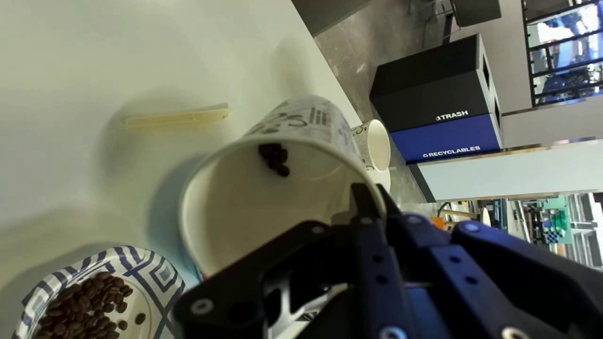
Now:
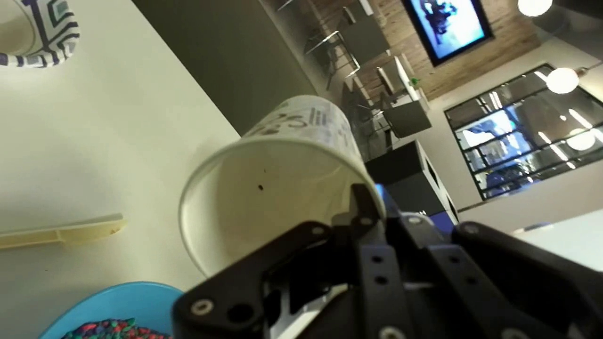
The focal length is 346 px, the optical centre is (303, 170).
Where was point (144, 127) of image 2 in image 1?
[239, 28]
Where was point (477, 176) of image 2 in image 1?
[536, 79]
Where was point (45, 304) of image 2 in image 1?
[191, 163]
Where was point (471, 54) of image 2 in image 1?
out of view
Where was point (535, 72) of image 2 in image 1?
out of view
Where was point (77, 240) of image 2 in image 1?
[204, 122]
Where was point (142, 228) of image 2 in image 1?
[241, 115]
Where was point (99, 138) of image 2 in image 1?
[210, 39]
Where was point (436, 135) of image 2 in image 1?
[503, 28]
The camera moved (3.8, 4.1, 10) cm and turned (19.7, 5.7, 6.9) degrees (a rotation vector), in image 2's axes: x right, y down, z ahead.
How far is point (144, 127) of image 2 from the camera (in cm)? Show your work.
In image 1: (239, 28)
Lens distortion: small
With the camera's turn undone = (239, 28) rotated by (-19.7, -5.7, -6.9) degrees = (199, 162)
Shift in x = 199 - 144 = 55 px
Pixels from centre = 199 - 303 = -104 px
Depth = (focal length × move right - pixels from centre × move ahead) / shift = (346 × 3.8 - (-104) × 10) / 55 = (1314.8 - (-1040)) / 55 = 2354.8 / 55 = 42.8 cm
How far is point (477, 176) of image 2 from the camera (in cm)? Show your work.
In image 1: (536, 79)
Lens distortion: small
With the camera's turn undone = (536, 79) rotated by (-19.7, -5.7, -6.9) degrees = (477, 179)
Shift in y = 179 - 176 = 3 px, too small to triangulate
Estimated depth ≈ 425.6 cm
